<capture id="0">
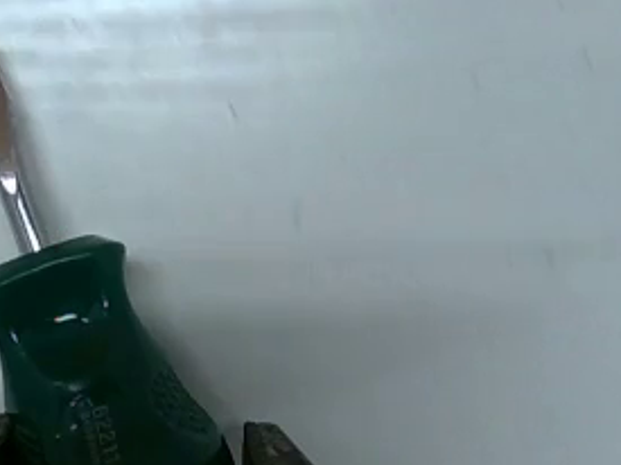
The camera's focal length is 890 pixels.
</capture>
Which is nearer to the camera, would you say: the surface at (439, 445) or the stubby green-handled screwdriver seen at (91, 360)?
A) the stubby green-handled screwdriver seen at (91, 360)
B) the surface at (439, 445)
A)
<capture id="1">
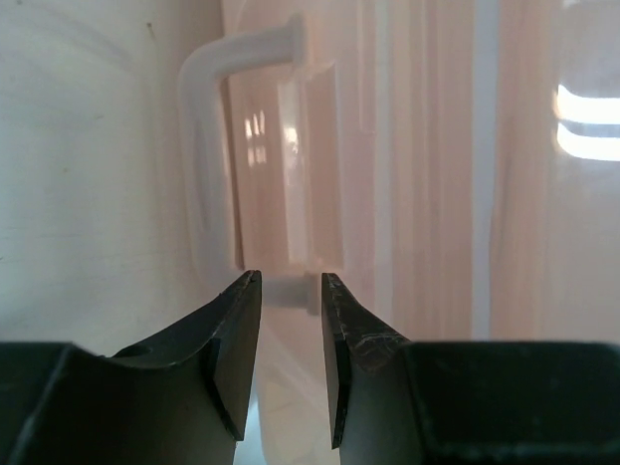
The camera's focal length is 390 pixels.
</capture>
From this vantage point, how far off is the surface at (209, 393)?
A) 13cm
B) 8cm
B)
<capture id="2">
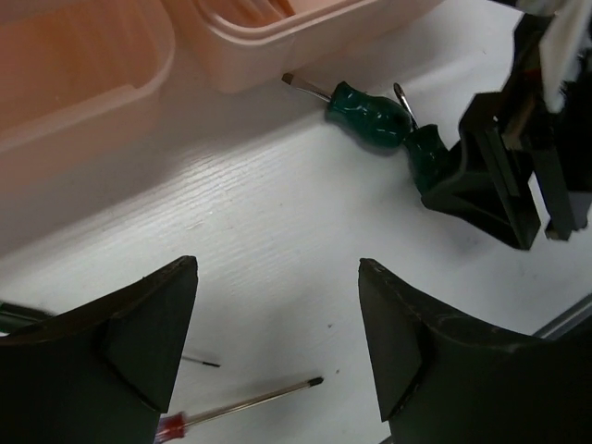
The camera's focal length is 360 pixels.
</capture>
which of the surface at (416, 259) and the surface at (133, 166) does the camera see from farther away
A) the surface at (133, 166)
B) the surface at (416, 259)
B)
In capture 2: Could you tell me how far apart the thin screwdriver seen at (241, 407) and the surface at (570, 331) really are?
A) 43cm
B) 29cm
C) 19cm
B)
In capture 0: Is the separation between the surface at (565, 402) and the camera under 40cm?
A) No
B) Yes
B)
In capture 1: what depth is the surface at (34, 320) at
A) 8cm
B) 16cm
B)
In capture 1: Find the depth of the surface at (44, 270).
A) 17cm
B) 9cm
A)
